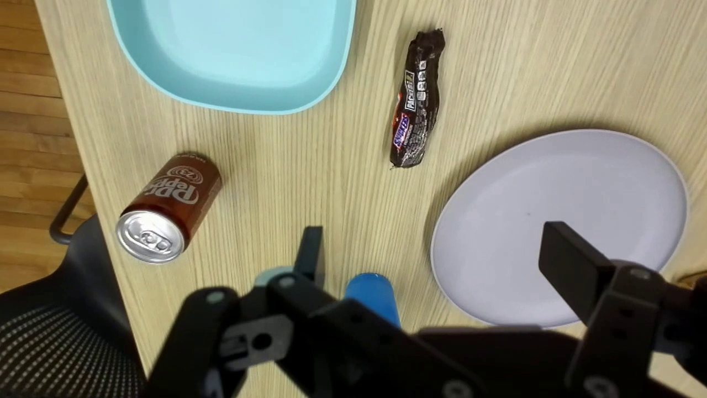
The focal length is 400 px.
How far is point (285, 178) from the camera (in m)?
0.41
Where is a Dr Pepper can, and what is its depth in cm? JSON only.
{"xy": [172, 201], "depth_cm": 33.1}
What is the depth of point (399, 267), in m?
0.47
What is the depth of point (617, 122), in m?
0.38
